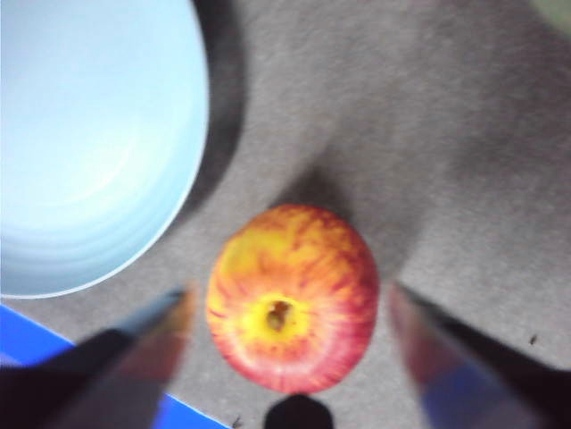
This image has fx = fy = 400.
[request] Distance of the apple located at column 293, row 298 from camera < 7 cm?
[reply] No
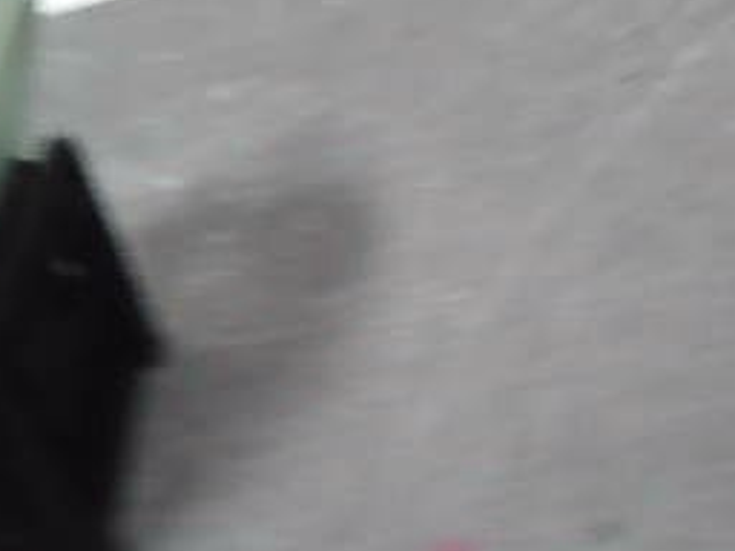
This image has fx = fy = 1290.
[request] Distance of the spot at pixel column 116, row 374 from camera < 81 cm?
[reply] Yes
